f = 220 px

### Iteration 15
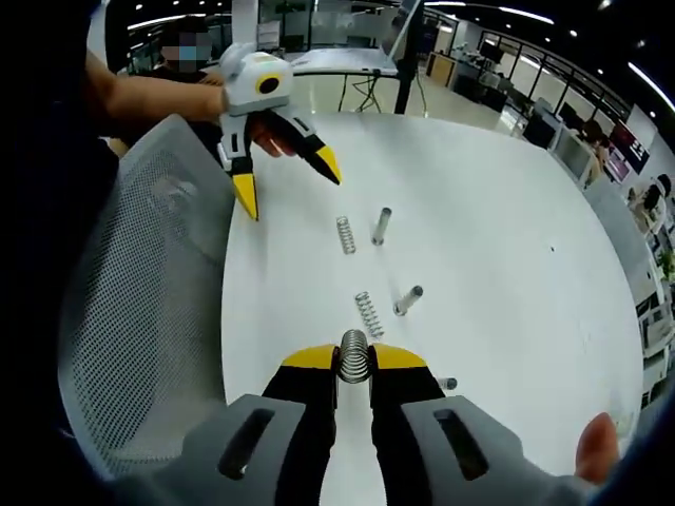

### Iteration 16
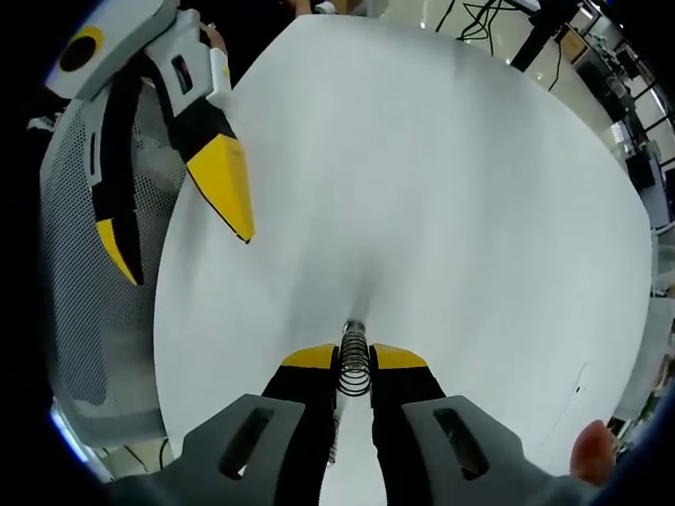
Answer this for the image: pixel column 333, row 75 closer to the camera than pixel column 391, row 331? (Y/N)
N

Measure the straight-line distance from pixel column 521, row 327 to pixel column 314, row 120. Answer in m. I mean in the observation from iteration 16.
0.275 m

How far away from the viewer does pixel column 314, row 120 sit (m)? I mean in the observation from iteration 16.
0.179 m

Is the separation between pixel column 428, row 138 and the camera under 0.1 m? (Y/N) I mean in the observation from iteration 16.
N

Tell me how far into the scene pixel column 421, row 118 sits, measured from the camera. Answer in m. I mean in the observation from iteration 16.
0.179 m

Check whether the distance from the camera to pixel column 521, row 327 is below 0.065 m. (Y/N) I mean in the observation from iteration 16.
N

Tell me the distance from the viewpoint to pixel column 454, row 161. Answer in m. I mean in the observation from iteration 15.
0.434 m

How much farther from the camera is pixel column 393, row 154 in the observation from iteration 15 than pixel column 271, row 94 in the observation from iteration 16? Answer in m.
0.235 m

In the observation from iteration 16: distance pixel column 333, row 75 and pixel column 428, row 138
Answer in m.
0.124 m

